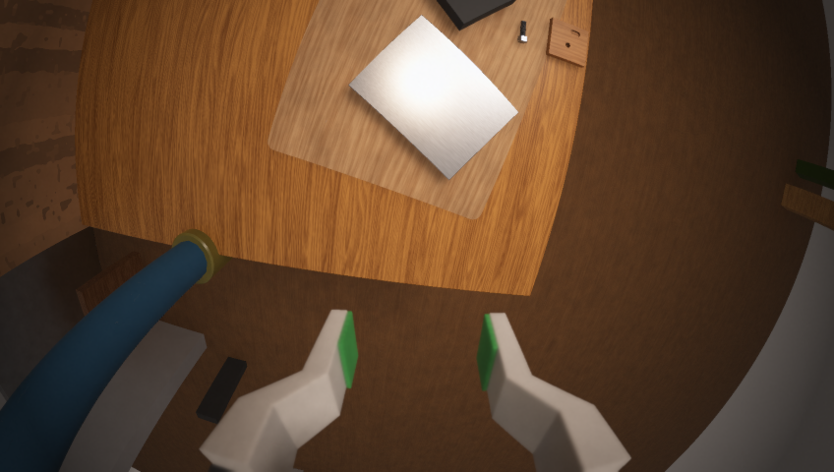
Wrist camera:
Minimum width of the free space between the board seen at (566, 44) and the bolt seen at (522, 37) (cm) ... 3.1
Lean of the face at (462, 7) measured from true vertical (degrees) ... 90
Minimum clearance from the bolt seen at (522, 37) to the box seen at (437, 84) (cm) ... 7.4
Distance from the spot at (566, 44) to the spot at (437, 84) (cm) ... 20.4
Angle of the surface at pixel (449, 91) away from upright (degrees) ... 90
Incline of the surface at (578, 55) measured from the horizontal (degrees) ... 0
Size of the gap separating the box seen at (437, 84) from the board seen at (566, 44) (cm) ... 9.7
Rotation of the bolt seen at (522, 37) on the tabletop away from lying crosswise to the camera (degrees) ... 85
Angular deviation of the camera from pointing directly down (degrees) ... 20
